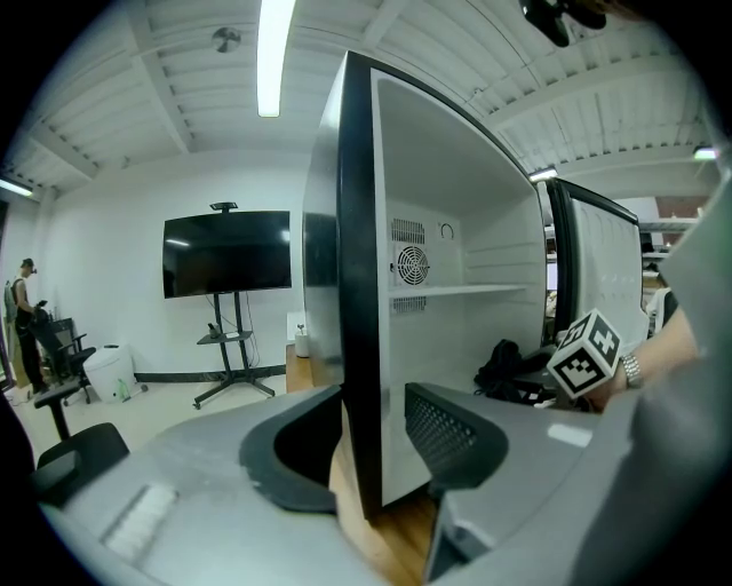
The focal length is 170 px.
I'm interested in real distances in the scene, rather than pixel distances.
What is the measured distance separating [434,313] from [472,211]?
27.1 centimetres

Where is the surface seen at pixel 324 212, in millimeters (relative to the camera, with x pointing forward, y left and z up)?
(105, 32, 56)

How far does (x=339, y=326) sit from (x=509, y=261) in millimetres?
396

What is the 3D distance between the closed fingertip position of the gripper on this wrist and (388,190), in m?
0.312

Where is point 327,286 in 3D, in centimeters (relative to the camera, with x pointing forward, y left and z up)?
(10.3, 2.7, 0.7)

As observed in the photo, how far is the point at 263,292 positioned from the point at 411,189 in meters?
1.885

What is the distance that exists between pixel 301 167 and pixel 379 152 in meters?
2.475

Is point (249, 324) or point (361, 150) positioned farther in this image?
point (249, 324)

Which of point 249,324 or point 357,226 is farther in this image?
point 249,324

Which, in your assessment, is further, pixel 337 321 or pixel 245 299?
pixel 245 299

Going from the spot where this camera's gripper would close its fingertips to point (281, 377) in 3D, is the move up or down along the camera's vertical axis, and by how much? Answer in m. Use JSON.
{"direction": "down", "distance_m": 0.861}

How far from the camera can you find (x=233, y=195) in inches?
58.70

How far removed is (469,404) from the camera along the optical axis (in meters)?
0.061

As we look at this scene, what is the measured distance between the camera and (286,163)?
1708 mm

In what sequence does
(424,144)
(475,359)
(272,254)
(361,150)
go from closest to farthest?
(361,150) → (424,144) → (475,359) → (272,254)

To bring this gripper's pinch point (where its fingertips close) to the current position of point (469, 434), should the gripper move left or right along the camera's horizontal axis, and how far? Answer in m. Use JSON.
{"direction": "right", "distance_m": 0.027}

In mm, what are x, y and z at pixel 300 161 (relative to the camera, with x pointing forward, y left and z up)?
(1776, 919, 1732)

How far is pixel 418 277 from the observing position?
354 millimetres

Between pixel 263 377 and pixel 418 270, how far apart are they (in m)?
2.157

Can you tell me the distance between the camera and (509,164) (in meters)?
0.182

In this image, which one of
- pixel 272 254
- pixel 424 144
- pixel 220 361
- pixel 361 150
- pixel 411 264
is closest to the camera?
pixel 361 150

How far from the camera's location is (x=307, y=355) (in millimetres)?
603

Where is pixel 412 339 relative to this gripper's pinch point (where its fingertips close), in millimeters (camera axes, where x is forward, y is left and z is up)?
(265, -81, -40)

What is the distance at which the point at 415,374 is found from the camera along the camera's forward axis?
0.383 m

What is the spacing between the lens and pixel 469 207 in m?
0.351

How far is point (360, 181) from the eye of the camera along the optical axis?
0.280ft

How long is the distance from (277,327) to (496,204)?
2051 mm
